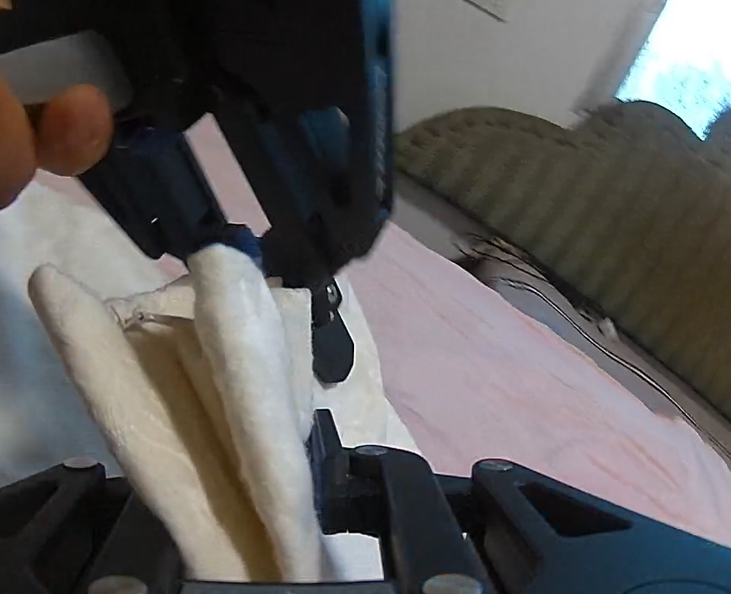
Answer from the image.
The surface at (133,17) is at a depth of 9.6 cm.
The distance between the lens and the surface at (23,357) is 20.3 cm.
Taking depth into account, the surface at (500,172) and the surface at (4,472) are 137.5 cm apart.
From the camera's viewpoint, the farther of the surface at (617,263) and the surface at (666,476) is the surface at (617,263).
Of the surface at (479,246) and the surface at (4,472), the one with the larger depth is the surface at (479,246).
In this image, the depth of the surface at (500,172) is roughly 139.6 cm.
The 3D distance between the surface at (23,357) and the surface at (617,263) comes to 143.5 cm.
